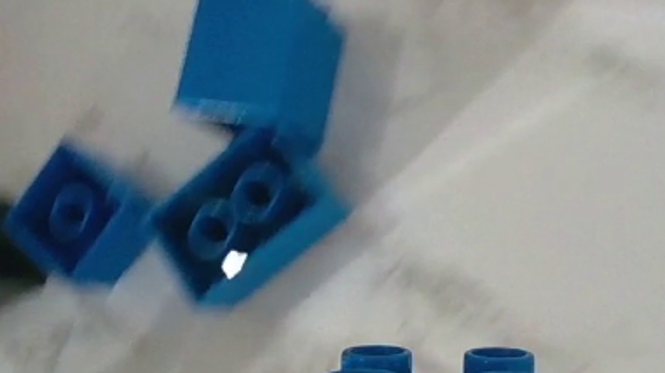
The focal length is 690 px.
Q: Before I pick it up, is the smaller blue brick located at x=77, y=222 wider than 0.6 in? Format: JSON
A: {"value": true}
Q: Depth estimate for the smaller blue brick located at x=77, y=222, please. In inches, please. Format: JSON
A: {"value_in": 7.9}
